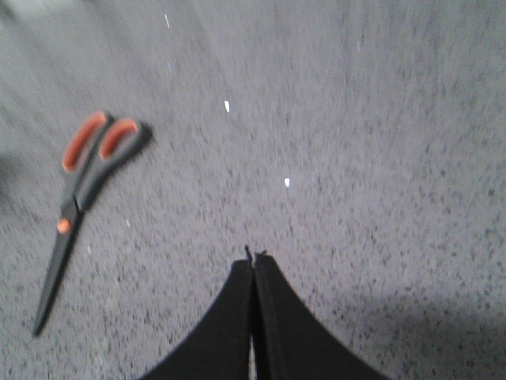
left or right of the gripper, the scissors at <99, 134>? Left
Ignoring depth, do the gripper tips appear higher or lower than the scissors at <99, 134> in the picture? Lower
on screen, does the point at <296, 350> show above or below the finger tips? Below
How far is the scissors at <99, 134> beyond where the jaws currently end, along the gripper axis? 24.3 centimetres
